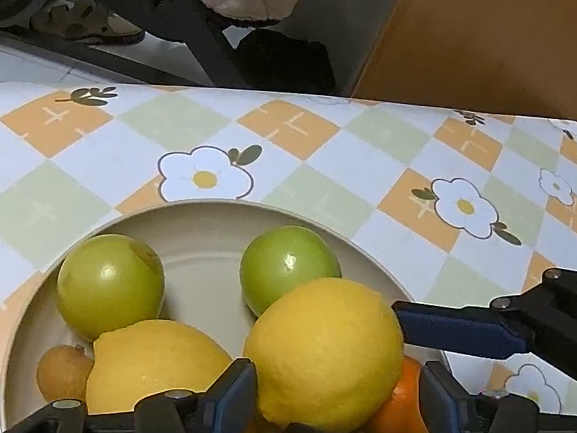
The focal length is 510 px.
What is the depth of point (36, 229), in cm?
23.1
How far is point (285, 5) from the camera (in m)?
0.654
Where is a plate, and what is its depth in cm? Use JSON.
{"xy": [198, 240], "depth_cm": 24.4}
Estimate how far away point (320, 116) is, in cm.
36.7
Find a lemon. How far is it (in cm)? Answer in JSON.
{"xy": [327, 348], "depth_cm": 16.5}
